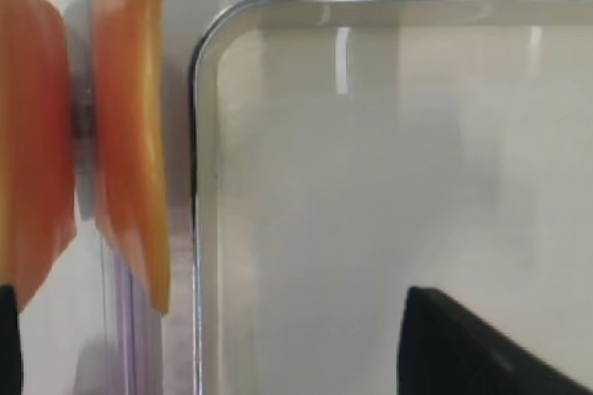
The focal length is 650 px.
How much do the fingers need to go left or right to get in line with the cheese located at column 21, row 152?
Left 0.046m
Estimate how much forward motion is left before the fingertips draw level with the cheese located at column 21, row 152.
0.049m
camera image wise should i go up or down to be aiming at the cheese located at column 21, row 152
Up
